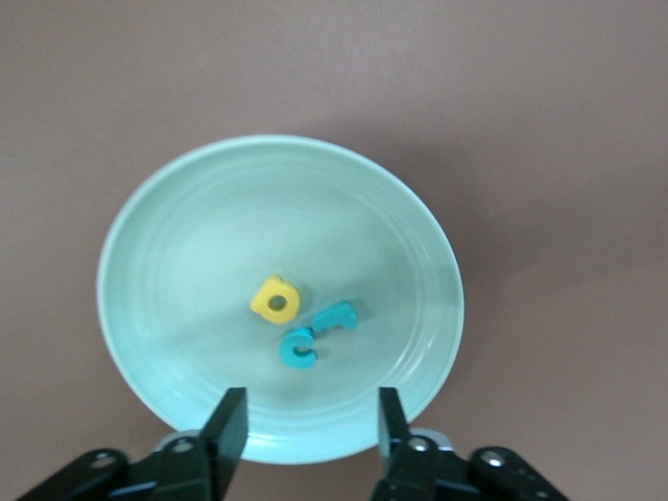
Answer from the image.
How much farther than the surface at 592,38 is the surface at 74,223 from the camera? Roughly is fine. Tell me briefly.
By about 31 mm.

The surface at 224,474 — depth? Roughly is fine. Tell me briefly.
About 128 mm from the camera.

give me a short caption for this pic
A robot gripper hovers over a plate with small colorful pieces on it.

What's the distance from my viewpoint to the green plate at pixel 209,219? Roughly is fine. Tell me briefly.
220 mm or so.

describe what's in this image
A light aqua plate on a plain brownish surface holds one yellow and two blue letter-like pieces, with two black gripper fingers reaching in from the bottom.

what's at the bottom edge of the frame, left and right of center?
black gripper fingers

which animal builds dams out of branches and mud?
the beaver

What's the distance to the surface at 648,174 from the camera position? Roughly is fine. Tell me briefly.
218 mm or so.

